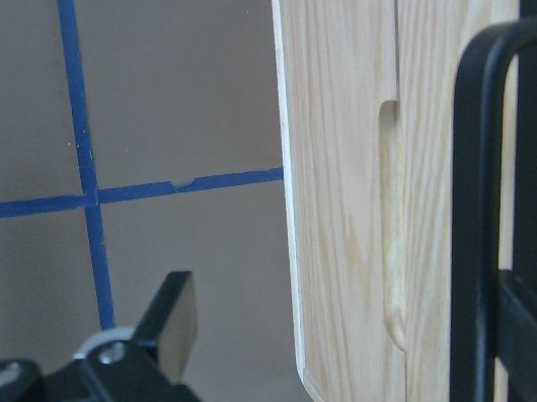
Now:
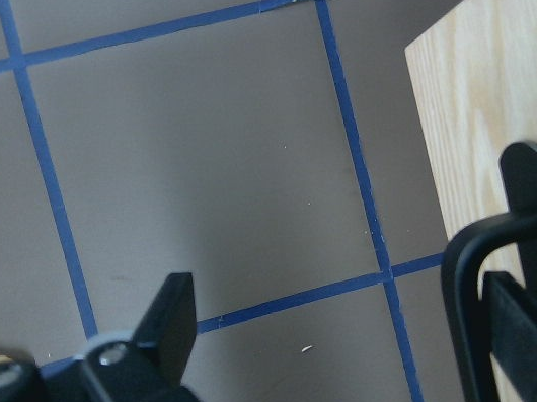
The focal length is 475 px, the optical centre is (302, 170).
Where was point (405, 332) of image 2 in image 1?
[106, 268]
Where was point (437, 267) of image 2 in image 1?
[156, 198]
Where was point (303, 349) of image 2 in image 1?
out of view
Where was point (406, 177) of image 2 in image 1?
[133, 87]
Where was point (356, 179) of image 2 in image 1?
[65, 77]
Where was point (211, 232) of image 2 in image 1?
out of view
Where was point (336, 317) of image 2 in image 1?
[16, 242]
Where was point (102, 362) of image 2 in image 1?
on the gripper
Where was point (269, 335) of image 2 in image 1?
out of view
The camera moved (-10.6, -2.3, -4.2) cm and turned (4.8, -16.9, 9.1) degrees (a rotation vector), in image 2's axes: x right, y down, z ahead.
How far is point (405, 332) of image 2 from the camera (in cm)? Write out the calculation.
In image 1: (106, 268)
Lens distortion: small
With the camera's turn undone = (106, 268) rotated by (-4.8, 16.9, -9.1) degrees = (273, 320)
Shift in x = 273 − 405 = -132 px
Pixels from centre = 273 − 302 = -29 px
Depth = (focal length × move right − pixels from centre × move ahead) ÷ shift = (475 × (-10.6) − (-29) × (-4.2)) ÷ (-132) = (-5035 − 121.8) ÷ (-132) = -5156.8 ÷ (-132) = 39.1 cm
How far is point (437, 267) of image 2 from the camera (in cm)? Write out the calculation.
In image 1: (156, 198)
Lens distortion: small
With the camera's turn undone = (156, 198) rotated by (-4.8, 16.9, -9.1) degrees = (308, 247)
Shift in x = 308 − 437 = -129 px
Pixels from centre = 308 − 302 = 6 px
Depth = (focal length × move right − pixels from centre × move ahead) ÷ shift = (475 × (-10.6) − 6 × (-4.2)) ÷ (-129) = (-5035 − (-25.2)) ÷ (-129) = -5009.8 ÷ (-129) = 38.8 cm
